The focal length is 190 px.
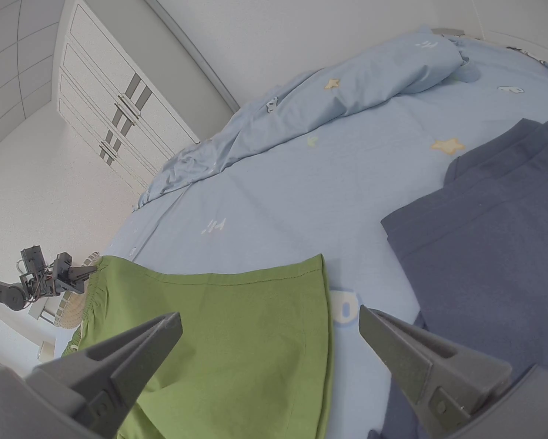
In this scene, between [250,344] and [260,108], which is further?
[260,108]

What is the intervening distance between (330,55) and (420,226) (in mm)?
1353

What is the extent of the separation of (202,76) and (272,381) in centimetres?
174.3

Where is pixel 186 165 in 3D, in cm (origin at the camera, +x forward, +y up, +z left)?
(65.0, 19.9, 32.2)

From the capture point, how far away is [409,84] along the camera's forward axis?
250 millimetres

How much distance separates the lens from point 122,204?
205.8 cm

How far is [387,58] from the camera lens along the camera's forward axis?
27.2 centimetres

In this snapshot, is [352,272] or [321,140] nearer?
[352,272]

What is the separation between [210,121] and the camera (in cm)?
125.6

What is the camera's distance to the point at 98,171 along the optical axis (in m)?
1.740

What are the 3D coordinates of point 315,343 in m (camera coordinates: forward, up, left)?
(0.108, -0.078, -0.027)

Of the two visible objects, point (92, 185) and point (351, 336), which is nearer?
point (351, 336)

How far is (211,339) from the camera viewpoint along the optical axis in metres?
0.153

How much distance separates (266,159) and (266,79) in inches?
47.71

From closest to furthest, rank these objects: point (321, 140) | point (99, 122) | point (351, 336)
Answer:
1. point (351, 336)
2. point (321, 140)
3. point (99, 122)

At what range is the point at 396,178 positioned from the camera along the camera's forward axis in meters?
0.173

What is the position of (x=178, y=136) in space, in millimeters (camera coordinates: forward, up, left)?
(1202, 590, 677)

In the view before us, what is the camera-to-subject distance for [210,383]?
114 millimetres

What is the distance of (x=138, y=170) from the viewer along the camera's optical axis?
164.7cm

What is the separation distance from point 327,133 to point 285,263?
25.9 centimetres

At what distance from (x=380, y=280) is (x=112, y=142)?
87.77 inches

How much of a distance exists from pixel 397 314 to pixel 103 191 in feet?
9.390

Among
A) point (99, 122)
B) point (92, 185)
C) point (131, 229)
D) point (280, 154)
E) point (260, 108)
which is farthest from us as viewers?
point (92, 185)
